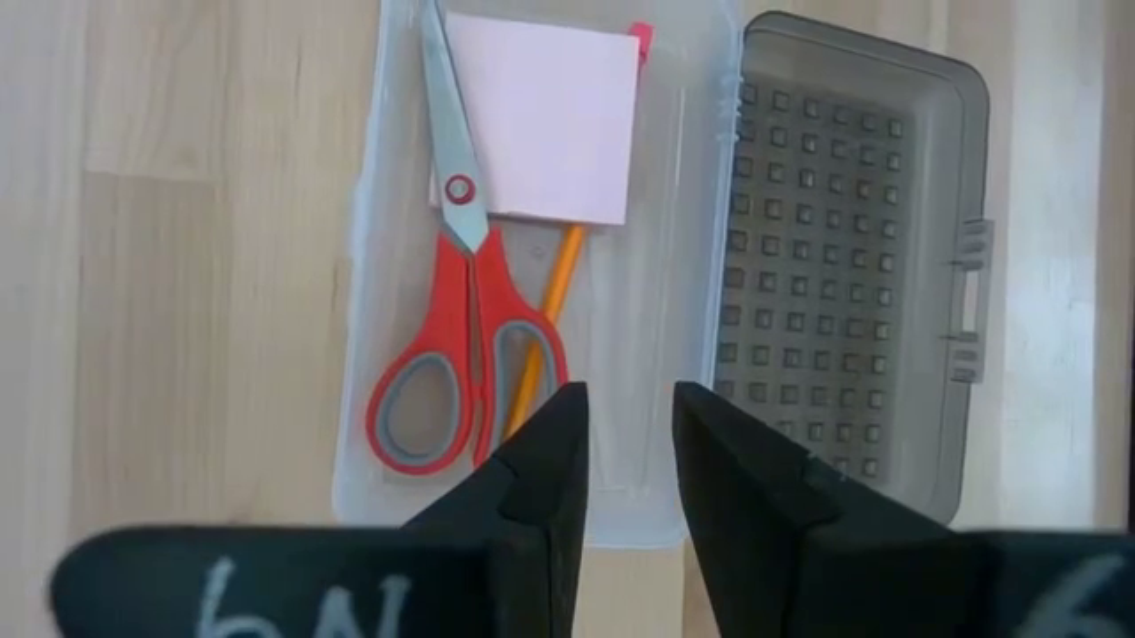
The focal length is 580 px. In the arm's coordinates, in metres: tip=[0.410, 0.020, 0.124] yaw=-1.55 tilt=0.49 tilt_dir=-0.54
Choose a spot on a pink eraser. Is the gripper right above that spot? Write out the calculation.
Pink eraser: pixel (541, 114)
Where the gripper would land: (511, 381)
Error right in the picture ≈ 0.010 m
Error up in the picture ≈ 0.104 m
Picture right, in the arm's axes = (cos(yaw), sin(yaw)) = (cos(-1.55), sin(-1.55)) = (0.021, -1.000)
Picture up, in the arm's axes = (-sin(yaw), cos(yaw)) = (1.000, 0.021)
Move = error right × picture right + error up × picture up = 0.010 × (0.021, -1.000) + 0.104 × (1.000, 0.021) = (0.104, -0.008) m
Target = tip + move = (0.410, 0.020) + (0.104, -0.008) = (0.514, 0.012) m
Length of the move = √(0.104² + (-0.008)²) = 0.104 m
Lined up (within 0.02 m)? 0.104 ≥ 0.02, so no
